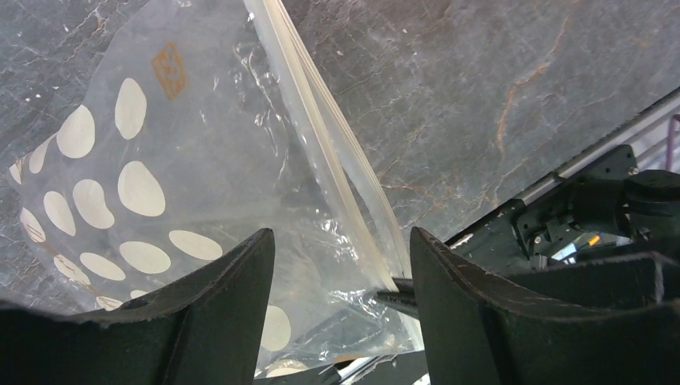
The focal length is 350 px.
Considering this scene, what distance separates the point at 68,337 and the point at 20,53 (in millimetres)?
322

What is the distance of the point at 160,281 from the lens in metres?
0.283

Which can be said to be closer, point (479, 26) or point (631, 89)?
point (479, 26)

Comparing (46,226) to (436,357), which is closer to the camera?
(436,357)

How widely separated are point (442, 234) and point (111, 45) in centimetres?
34.8

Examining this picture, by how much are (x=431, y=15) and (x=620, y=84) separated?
10.87 inches

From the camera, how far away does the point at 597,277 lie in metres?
0.128

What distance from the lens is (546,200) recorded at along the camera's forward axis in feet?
1.328

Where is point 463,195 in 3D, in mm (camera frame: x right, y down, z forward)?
(130, 2, 380)

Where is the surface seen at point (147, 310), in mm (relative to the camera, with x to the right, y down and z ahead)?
(-40, 23, 69)

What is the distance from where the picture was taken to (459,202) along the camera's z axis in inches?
14.93

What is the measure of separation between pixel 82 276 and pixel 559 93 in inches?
20.40

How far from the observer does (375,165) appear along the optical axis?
347 millimetres

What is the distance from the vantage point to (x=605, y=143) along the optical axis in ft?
1.416

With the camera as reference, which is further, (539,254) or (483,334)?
(539,254)

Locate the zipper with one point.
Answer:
(321, 136)

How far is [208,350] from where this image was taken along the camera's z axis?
7.9cm

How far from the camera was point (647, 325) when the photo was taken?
3.7 centimetres
